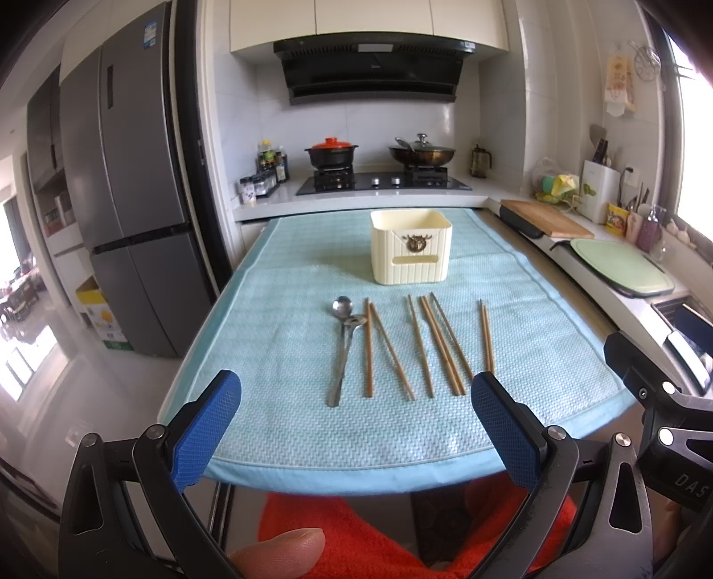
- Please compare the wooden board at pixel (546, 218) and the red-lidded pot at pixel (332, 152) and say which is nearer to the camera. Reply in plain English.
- Out of the wooden board at pixel (546, 218) and the red-lidded pot at pixel (332, 152), closest to the camera is the wooden board.
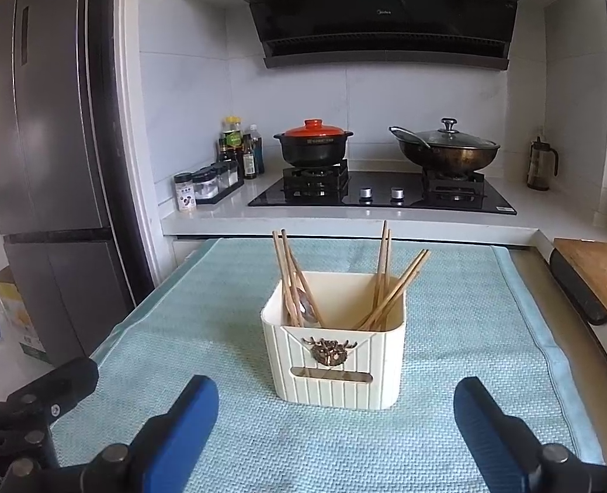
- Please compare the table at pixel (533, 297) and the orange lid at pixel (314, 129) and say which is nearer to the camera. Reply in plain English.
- Out of the table at pixel (533, 297) and the orange lid at pixel (314, 129), closest to the camera is the table.
